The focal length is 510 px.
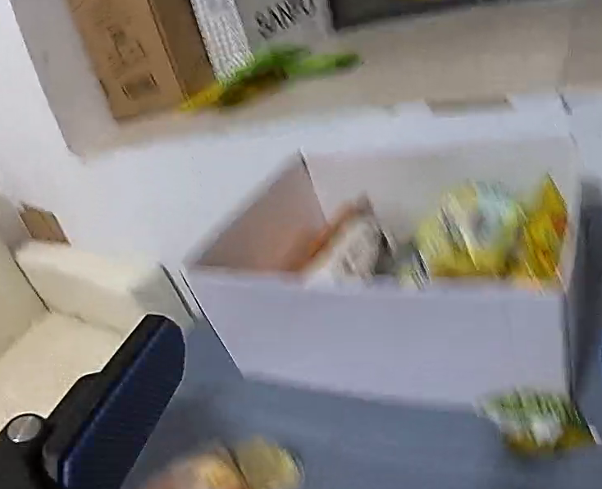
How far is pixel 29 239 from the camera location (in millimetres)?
1392

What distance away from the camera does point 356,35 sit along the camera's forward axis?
955 millimetres

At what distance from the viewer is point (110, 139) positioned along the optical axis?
0.925 meters

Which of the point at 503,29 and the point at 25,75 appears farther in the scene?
the point at 25,75

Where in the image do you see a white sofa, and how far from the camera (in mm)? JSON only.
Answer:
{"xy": [20, 366], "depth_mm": 1090}

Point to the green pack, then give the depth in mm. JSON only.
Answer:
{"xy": [539, 420], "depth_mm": 268}

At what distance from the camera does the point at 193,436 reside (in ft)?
1.343

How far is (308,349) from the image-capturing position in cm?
37.7

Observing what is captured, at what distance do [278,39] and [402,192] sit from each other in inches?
23.07

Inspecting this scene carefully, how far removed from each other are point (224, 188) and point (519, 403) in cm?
55.8

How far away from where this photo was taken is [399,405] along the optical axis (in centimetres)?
36.4

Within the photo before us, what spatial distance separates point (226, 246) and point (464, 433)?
24.9cm

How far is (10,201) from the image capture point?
134.1 cm

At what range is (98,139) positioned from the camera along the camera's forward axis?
3.181ft

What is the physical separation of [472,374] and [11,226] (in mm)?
1436

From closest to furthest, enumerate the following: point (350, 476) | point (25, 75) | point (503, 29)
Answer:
1. point (350, 476)
2. point (503, 29)
3. point (25, 75)

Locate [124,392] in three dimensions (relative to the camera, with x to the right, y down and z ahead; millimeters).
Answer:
(-34, 29, 90)

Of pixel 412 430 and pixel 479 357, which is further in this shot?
pixel 412 430

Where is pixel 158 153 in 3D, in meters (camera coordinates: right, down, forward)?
(-0.234, -0.140, 0.788)
